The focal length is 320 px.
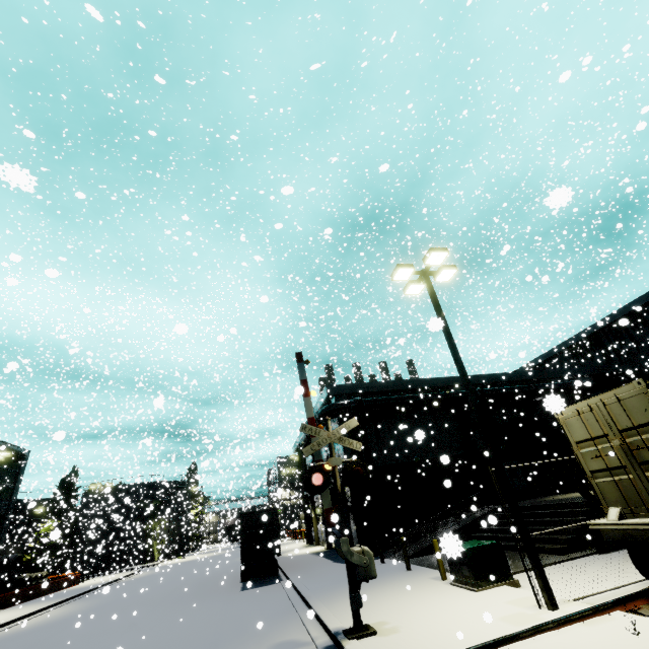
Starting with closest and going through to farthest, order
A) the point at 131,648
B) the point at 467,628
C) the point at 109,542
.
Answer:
the point at 467,628 < the point at 131,648 < the point at 109,542

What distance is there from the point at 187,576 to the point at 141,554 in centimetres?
3377

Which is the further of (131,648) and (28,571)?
(28,571)

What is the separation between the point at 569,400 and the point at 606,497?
2455cm

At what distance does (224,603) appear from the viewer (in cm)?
1491

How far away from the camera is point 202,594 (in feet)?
59.6

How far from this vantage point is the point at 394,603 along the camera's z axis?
9.64m

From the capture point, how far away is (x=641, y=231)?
14258 mm

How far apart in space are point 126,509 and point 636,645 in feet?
221

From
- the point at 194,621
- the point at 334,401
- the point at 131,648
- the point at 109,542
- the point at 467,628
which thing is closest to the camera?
the point at 467,628

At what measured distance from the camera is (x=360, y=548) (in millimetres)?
8430

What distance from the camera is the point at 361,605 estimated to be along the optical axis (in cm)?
784

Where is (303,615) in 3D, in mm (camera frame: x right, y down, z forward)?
(-693, 9681, 10812)

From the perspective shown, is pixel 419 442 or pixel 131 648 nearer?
pixel 131 648

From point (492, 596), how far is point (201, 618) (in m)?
11.3

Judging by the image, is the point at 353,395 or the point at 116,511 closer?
the point at 353,395

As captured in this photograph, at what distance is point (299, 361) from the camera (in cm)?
1112

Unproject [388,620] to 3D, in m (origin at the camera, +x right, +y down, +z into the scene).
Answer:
(1.67, 7.64, 8.39)

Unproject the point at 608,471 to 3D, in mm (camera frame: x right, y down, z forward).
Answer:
(6869, 3538, 7836)

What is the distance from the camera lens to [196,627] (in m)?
11.9

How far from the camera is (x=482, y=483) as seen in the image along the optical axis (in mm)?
23219

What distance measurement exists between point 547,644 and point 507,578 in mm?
4722

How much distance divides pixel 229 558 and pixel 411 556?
31.9 metres
